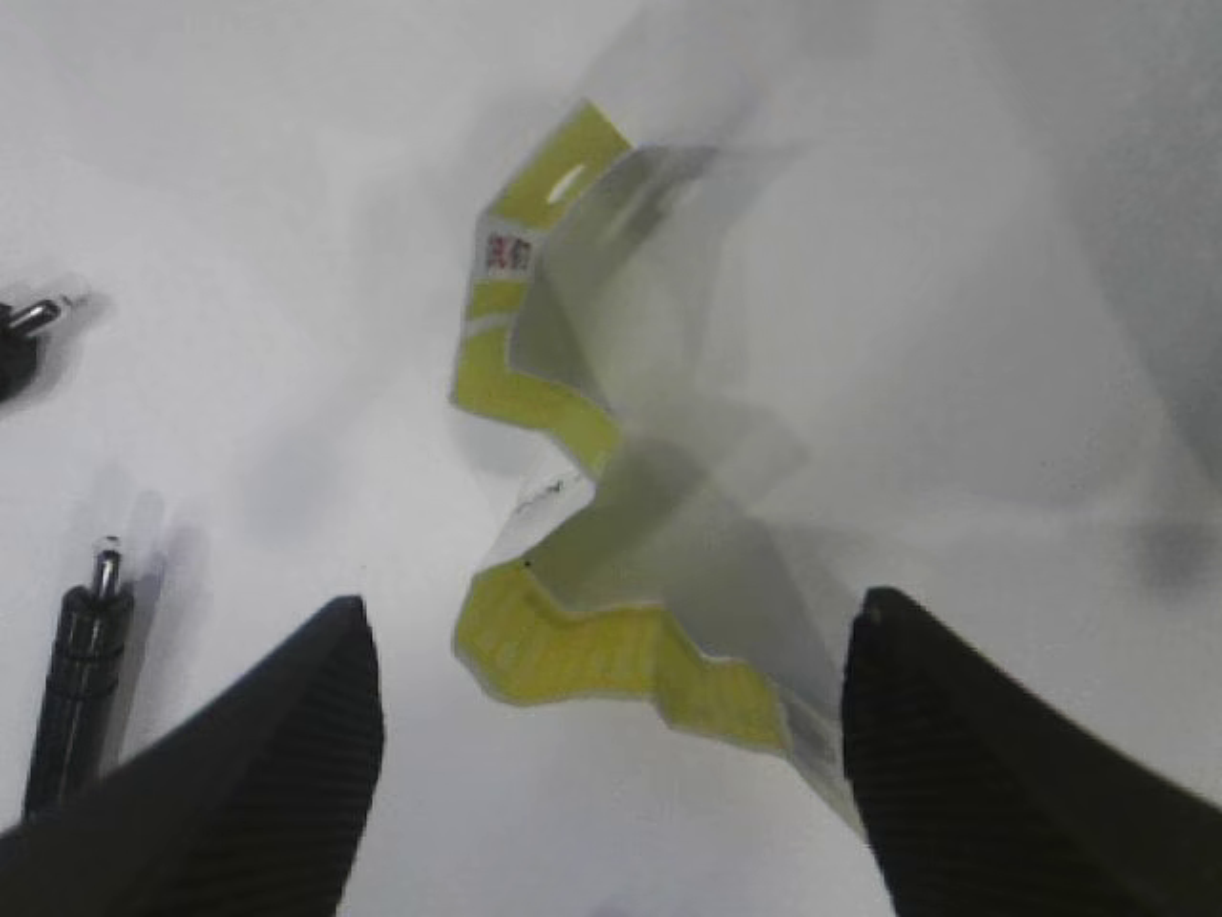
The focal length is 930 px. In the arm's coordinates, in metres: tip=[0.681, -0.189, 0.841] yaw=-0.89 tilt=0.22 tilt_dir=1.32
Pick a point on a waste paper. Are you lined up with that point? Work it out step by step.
Waste paper: pixel (611, 518)
Going straight down, the gripper lands at: (633, 507)
Error right in the image ≈ -0.004 m
Error up in the image ≈ -0.002 m
Image right, in the arm's axes = (cos(yaw), sin(yaw)) = (cos(-0.89), sin(-0.89)) = (0.629, -0.777)
Image up, in the arm's axes = (-sin(yaw), cos(yaw)) = (0.777, 0.629)
Move = error right × image right + error up × image up = -0.004 × (0.629, -0.777) + (-0.002) × (0.777, 0.629) = (-0.004, 0.002) m
Goal = tip + move = (0.681, -0.189) + (-0.004, 0.002) = (0.677, -0.187) m
Distance to move = √((-0.004)² + 0.002²) = 0.004 m
Lined up (within 0.02 m)? 0.004 < 0.02, so yes
